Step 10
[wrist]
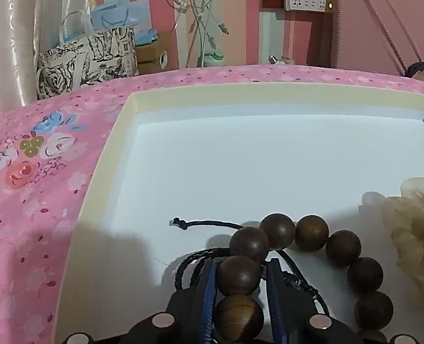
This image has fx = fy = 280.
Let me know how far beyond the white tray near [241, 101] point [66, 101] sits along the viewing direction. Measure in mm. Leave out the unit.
71
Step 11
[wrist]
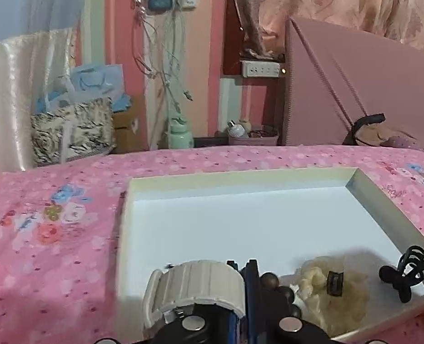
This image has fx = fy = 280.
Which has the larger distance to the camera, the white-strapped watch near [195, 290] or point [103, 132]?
point [103, 132]
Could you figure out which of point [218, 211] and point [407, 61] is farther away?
point [407, 61]
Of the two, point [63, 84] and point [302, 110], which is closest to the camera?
point [63, 84]
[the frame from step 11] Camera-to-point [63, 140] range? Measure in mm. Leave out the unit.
592
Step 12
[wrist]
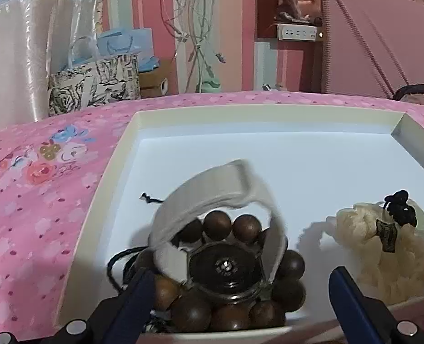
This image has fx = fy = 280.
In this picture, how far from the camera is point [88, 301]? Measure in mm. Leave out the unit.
138
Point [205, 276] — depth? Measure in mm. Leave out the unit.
134
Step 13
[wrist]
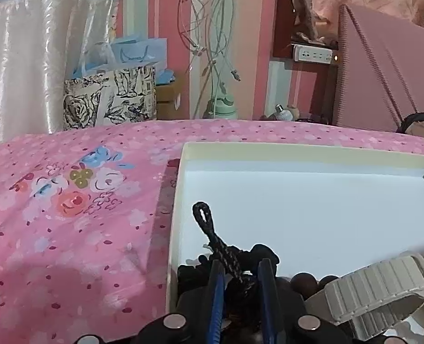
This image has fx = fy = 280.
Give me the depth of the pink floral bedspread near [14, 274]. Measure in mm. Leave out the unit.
165
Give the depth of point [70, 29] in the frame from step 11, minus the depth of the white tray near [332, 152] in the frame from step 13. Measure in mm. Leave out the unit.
555
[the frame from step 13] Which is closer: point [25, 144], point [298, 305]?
point [298, 305]
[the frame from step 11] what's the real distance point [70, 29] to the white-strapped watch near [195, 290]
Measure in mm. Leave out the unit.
1071
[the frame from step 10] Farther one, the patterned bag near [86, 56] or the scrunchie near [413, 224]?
patterned bag
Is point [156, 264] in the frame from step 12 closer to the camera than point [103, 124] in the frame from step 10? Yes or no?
yes
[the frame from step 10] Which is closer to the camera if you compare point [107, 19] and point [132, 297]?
point [132, 297]
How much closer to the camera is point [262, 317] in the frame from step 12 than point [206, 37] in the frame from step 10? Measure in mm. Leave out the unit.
778
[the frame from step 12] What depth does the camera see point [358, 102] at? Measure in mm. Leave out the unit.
384
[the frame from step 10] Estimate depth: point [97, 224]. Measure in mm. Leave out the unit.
147
